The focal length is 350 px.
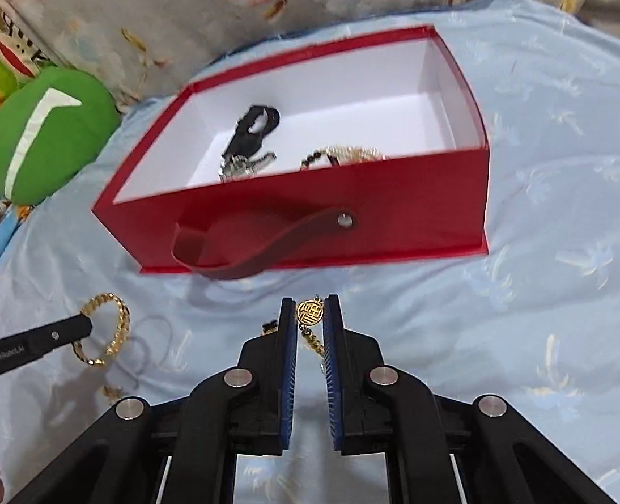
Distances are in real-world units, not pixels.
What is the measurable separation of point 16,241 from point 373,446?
773mm

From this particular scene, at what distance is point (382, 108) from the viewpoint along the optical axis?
1.271ft

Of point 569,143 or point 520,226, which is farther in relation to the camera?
point 569,143

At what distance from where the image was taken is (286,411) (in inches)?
2.91

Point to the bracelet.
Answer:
[114,324]

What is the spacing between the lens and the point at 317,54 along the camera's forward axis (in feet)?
1.19

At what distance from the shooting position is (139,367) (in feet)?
0.85

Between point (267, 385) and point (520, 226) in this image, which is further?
point (520, 226)

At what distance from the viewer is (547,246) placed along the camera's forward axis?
8.49 inches

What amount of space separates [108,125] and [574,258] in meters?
0.84

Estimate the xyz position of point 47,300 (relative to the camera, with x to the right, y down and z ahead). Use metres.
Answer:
(-0.344, 0.072, 0.365)

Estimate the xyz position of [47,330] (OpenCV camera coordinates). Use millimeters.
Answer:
(-176, 57, 184)

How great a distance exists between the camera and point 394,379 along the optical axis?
0.251ft

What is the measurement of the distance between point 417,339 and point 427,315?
0.061ft

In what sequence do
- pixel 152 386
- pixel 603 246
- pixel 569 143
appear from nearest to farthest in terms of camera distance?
pixel 603 246, pixel 152 386, pixel 569 143

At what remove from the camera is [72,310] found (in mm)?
336

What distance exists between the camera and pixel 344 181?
8.07 inches

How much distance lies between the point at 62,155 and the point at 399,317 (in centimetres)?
74.0

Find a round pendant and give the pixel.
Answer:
[310,310]
